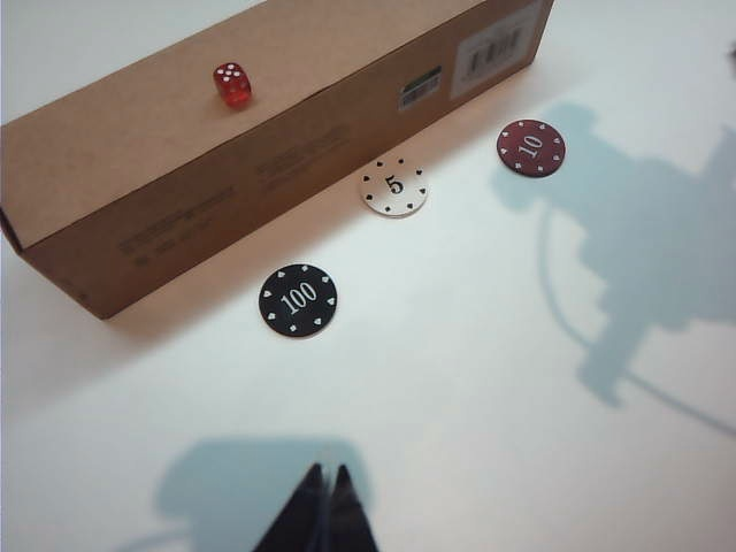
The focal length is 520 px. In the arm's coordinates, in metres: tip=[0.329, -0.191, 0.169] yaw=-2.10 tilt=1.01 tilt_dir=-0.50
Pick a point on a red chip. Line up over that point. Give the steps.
Red chip: at (529, 148)
Going straight down, the gripper lands at: (365, 532)
Error right in the image ~ 0.088 m
Error up in the image ~ 0.198 m
Image right, in the arm's axes = (cos(yaw), sin(yaw)) = (cos(-2.10), sin(-2.10)) = (-0.505, -0.863)
Image up, in the arm's axes = (-sin(yaw), cos(yaw)) = (0.863, -0.505)
Move = error right * image right + error up * image up = 0.088 * (-0.505, -0.863) + 0.198 * (0.863, -0.505) = (0.126, -0.176) m
Goal = tip + move = (0.329, -0.191) + (0.126, -0.176) = (0.455, -0.367) m
Length of the move = sqrt(0.126**2 + (-0.176)**2) = 0.216 m
Lined up before the move (within 0.02 m)? 0.216 >= 0.02, so no
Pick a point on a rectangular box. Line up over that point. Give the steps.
Rectangular box: at (208, 128)
Going straight down, the gripper lands at: (365, 532)
Error right in the image ~ -0.067 m
Error up in the image ~ 0.146 m
Image right, in the arm's axes = (cos(yaw), sin(yaw)) = (cos(-2.10), sin(-2.10)) = (-0.505, -0.863)
Image up, in the arm's axes = (-sin(yaw), cos(yaw)) = (0.863, -0.505)
Move = error right * image right + error up * image up = -0.067 * (-0.505, -0.863) + 0.146 * (0.863, -0.505) = (0.160, -0.016) m
Goal = tip + move = (0.329, -0.191) + (0.160, -0.016) = (0.489, -0.207) m
Length of the move = sqrt(0.160**2 + (-0.016)**2) = 0.161 m
Lined up before the move (within 0.02 m)? 0.161 >= 0.02, so no
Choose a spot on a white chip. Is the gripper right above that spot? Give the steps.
White chip: at (393, 188)
Going straight down, the gripper lands at: (365, 532)
Error right in the image ~ 0.010 m
Error up in the image ~ 0.169 m
Image right, in the arm's axes = (cos(yaw), sin(yaw)) = (cos(-2.10), sin(-2.10)) = (-0.505, -0.863)
Image up, in the arm's axes = (-sin(yaw), cos(yaw)) = (0.863, -0.505)
Move = error right * image right + error up * image up = 0.010 * (-0.505, -0.863) + 0.169 * (0.863, -0.505) = (0.141, -0.094) m
Goal = tip + move = (0.329, -0.191) + (0.141, -0.094) = (0.470, -0.285) m
Length of the move = sqrt(0.141**2 + (-0.094)**2) = 0.169 m
Lined up (within 0.02 m)? 0.169 >= 0.02, so no
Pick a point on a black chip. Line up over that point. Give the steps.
Black chip: at (297, 299)
Going straight down, the gripper lands at: (365, 532)
Error right in the image ~ -0.036 m
Error up in the image ~ 0.102 m
Image right, in the arm's axes = (cos(yaw), sin(yaw)) = (cos(-2.10), sin(-2.10)) = (-0.505, -0.863)
Image up, in the arm's axes = (-sin(yaw), cos(yaw)) = (0.863, -0.505)
Move = error right * image right + error up * image up = -0.036 * (-0.505, -0.863) + 0.102 * (0.863, -0.505) = (0.106, -0.020) m
Goal = tip + move = (0.329, -0.191) + (0.106, -0.020) = (0.435, -0.211) m
Length of the move = sqrt(0.106**2 + (-0.020)**2) = 0.108 m
Lined up before the move (within 0.02 m)? 0.108 >= 0.02, so no
